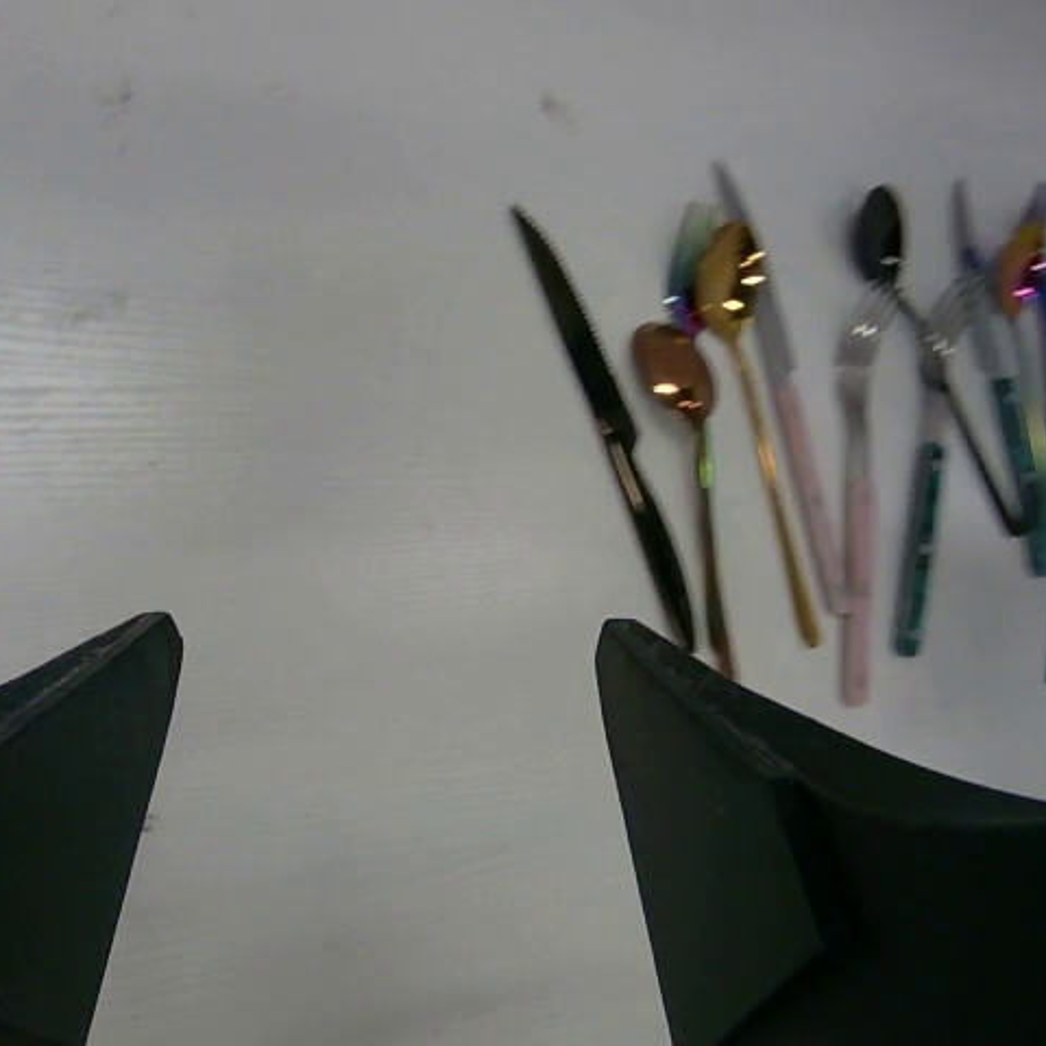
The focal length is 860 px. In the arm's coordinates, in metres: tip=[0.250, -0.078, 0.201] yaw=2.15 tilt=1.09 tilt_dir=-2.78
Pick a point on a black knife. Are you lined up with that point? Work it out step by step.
Black knife: pixel (613, 426)
Going straight down, the gripper lands at: (217, 654)
Error right in the image: about 0.169 m
Error up in the image: about 0.103 m
Image right, in the arm's axes = (cos(yaw), sin(yaw)) = (cos(2.15), sin(2.15)) = (-0.547, 0.837)
Image up, in the arm's axes = (-sin(yaw), cos(yaw)) = (-0.837, -0.547)
Move = error right * image right + error up * image up = 0.169 * (-0.547, 0.837) + 0.103 * (-0.837, -0.547) = (-0.179, 0.085) m
New position = tip + move = (0.250, -0.078) + (-0.179, 0.085) = (0.071, 0.007) m
Distance to move = sqrt((-0.179)^2 + 0.085^2) = 0.198 m
Lined up (within 0.02 m)? 0.198 >= 0.02, so no
